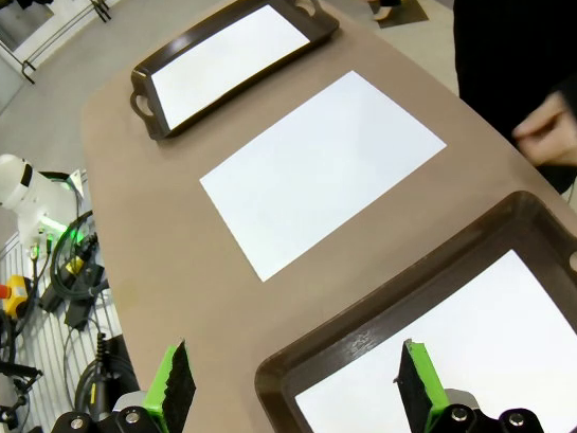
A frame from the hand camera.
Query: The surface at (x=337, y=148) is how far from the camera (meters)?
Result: approximately 0.529 meters
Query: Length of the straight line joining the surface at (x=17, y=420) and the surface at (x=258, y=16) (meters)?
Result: approximately 1.105 meters
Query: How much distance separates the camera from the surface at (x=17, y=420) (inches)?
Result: approximately 26.4 inches
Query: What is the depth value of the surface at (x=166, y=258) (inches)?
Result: approximately 21.2 inches
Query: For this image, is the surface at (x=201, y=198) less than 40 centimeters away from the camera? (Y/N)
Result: N
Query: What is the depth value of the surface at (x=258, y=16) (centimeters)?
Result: approximately 74.5 centimeters
